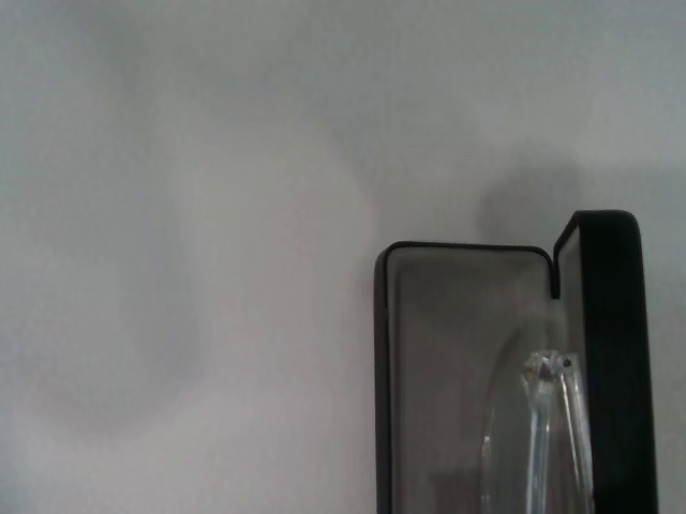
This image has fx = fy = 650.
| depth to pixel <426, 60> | 28.5 centimetres |
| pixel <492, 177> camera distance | 27.8 centimetres |
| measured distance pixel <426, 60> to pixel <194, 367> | 16.3 centimetres |
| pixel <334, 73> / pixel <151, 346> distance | 13.8 centimetres |
